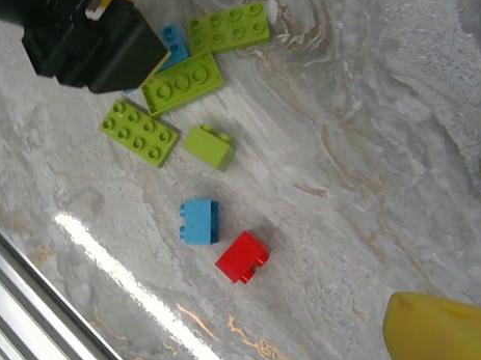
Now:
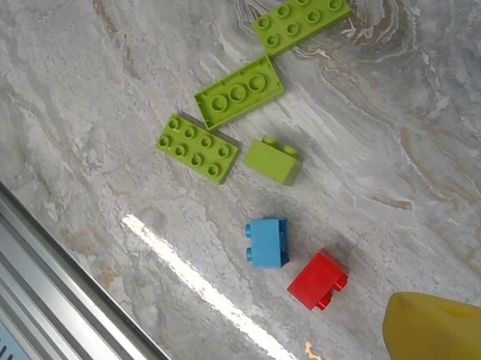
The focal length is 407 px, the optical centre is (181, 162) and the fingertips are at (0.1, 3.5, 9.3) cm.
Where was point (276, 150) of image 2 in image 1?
[213, 136]
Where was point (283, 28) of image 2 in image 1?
[227, 30]
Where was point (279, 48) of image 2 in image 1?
[222, 46]
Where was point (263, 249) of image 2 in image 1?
[195, 227]
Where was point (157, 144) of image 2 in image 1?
[100, 127]
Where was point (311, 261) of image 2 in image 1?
[237, 239]
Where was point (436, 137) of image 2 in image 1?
[350, 134]
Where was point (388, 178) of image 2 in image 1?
[308, 168]
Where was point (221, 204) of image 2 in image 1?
[158, 187]
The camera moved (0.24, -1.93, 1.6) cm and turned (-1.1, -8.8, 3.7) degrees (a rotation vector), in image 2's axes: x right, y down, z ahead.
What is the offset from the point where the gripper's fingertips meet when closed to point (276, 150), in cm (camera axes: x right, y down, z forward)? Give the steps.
Same point in image 1: (213, 136)
Lens distortion: small
Without the rotation = (213, 136) rotated by (1.1, 8.8, -3.7) degrees = (275, 123)
Parallax in y = 123 - 150 = -27 px
Pixels from centre = 123 - 162 = -39 px
Depth = (focal length * move down - pixels from centre * move ahead) / parallax = (407 * (-1.93) - (-39) * 1.6) / (-27) = (-785.51 - (-62.4)) / (-27) = -723.11 / (-27) = 26.8 cm
Right of the camera = (x - centre x) * depth / focal length = (276 - 181) * 26.8 / 407 = 6.3 cm
Down from the camera = (y - centre y) * depth / focal length = (150 - 162) * 26.8 / 407 = -0.8 cm
From the fingertips = (right, down, depth) - fingertips = (6.3, -0.8, 26.8) - (0.1, 3.5, 9.3) = (6.2, -4.3, 17.5) cm
Would closing now pinch that exact spot? no
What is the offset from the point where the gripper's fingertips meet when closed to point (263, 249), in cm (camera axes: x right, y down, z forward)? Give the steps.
Same point in image 1: (195, 227)
Lens distortion: small
Without the rotation = (195, 227) rotated by (1.1, 8.8, -3.7) degrees = (262, 217)
Parallax in y = 217 - 249 = -32 px
Pixels from centre = 217 - 162 = 55 px
Depth = (focal length * move down - pixels from centre * move ahead) / parallax = (407 * (-1.93) - 55 * 1.6) / (-32) = (-785.51 - 88) / (-32) = -873.51 / (-32) = 27.3 cm
Right of the camera = (x - centre x) * depth / focal length = (263 - 181) * 27.3 / 407 = 5.5 cm
Down from the camera = (y - centre y) * depth / focal length = (249 - 162) * 27.3 / 407 = 5.8 cm
From the fingertips = (right, down, depth) - fingertips = (5.5, 5.8, 27.3) - (0.1, 3.5, 9.3) = (5.4, 2.3, 18.0) cm
Would closing now pinch that exact spot? no
